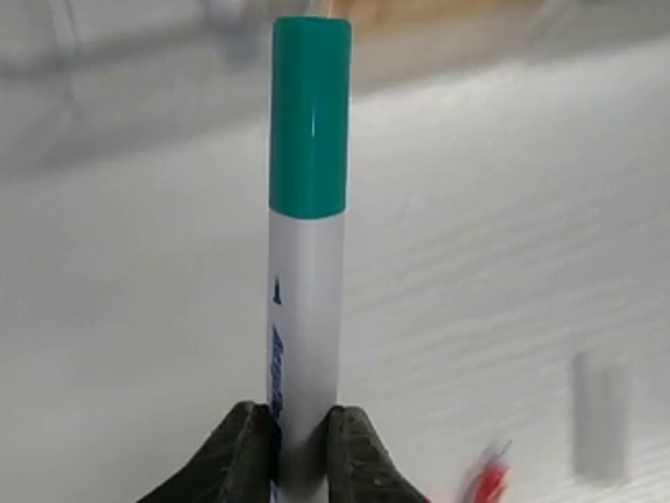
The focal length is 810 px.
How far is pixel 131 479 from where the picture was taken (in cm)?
25.0

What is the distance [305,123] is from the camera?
0.399 feet

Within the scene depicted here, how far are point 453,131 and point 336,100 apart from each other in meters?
0.140

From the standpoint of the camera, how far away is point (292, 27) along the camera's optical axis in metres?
0.119

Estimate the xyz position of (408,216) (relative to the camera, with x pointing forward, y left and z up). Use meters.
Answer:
(0.255, -0.023, 0.011)

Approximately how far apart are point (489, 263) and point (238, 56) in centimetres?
10.0

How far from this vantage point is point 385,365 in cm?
25.5

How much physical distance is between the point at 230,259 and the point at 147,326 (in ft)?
0.108

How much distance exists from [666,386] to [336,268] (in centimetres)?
17.4

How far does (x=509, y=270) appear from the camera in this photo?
25.7 cm

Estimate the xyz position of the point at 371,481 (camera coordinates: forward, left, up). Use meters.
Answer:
(0.101, -0.005, -0.029)

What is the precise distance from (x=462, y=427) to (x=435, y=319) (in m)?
0.036

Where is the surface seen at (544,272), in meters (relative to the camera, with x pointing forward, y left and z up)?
(0.258, -0.067, -0.007)

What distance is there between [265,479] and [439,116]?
15.8 centimetres

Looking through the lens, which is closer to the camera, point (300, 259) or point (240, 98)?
point (300, 259)

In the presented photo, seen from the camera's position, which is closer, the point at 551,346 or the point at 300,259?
the point at 300,259

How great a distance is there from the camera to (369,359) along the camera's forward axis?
0.835 ft

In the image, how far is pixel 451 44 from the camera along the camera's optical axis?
0.256m

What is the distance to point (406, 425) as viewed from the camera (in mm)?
255

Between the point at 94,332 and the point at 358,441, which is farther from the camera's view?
the point at 94,332

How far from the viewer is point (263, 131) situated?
0.252 meters
